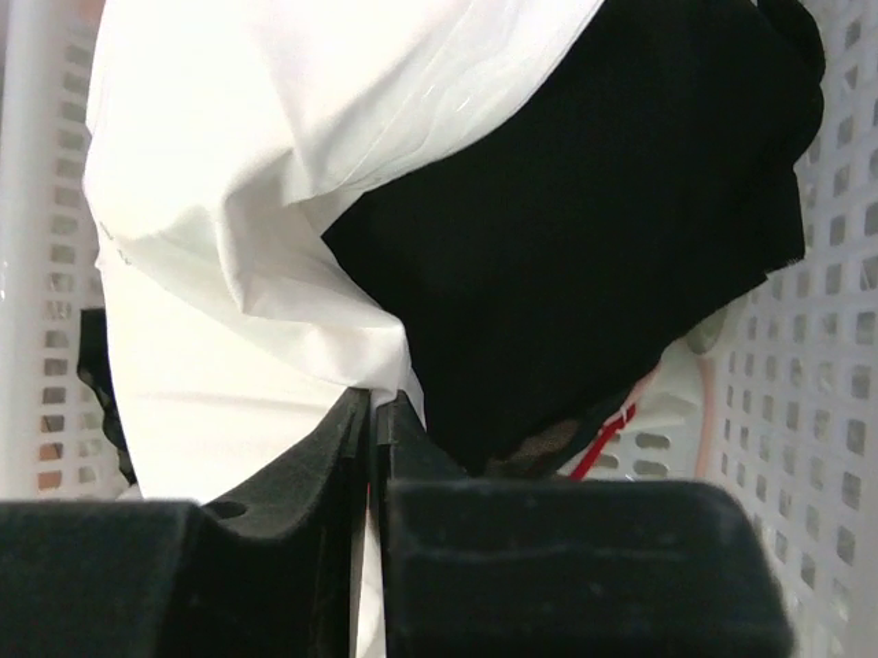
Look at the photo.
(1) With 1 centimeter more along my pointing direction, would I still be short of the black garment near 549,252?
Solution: Yes
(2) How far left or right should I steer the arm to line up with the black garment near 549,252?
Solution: Right by 4.1 centimeters
